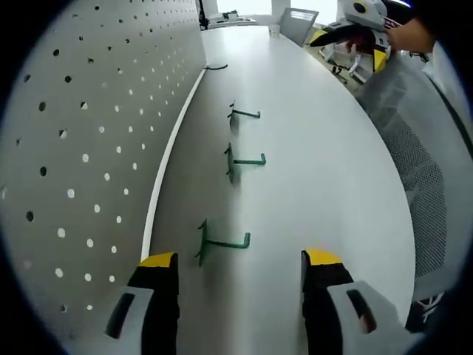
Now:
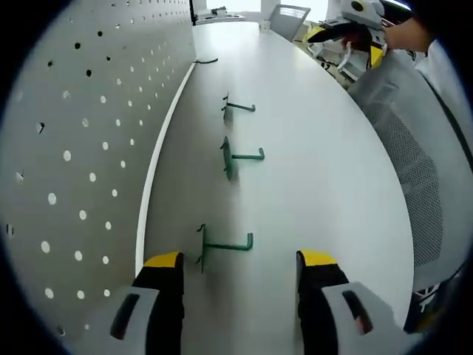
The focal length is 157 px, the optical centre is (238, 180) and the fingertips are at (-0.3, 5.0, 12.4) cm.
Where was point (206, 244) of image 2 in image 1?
[206, 240]
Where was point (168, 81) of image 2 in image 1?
[177, 89]
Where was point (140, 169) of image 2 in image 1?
[150, 172]
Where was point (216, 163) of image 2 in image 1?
[221, 167]
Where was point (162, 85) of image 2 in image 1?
[172, 92]
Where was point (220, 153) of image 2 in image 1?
[225, 157]
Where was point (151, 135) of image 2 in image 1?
[161, 141]
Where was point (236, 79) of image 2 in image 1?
[244, 86]
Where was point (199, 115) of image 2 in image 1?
[208, 121]
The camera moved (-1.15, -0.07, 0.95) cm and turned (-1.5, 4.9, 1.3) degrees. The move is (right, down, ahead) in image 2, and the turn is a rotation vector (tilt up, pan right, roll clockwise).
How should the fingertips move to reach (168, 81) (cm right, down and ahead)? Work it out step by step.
In image 1: (177, 89)
Lens distortion: too large to triangulate
Depth ≈ 17.6 cm
Right of the camera ≈ -10.2 cm
Down from the camera ≈ -14.3 cm
From the fingertips = (right, down, depth) − fingertips = (-10.2, -14.3, 17.6) − (-0.3, 5.0, 12.4) = (-9.9, -19.3, 5.2) cm
Between the fingers? no
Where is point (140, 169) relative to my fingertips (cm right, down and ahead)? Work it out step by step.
In image 1: (150, 172)
Lens distortion: too large to triangulate
Depth ≈ 13.1 cm
Right of the camera ≈ -9.6 cm
Down from the camera ≈ -1.1 cm
From the fingertips = (right, down, depth) − fingertips = (-9.6, -1.1, 13.1) − (-0.3, 5.0, 12.4) = (-9.3, -6.1, 0.7) cm
Between the fingers? no
